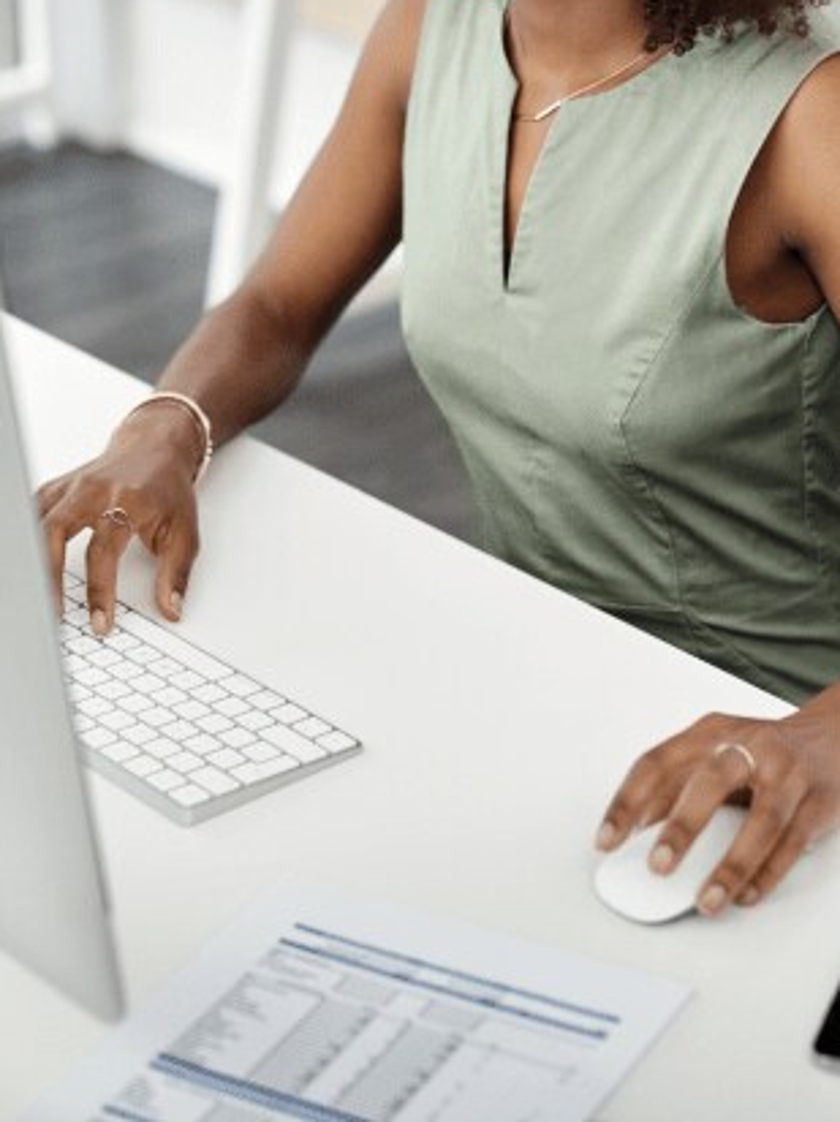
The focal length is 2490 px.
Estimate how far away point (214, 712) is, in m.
1.176
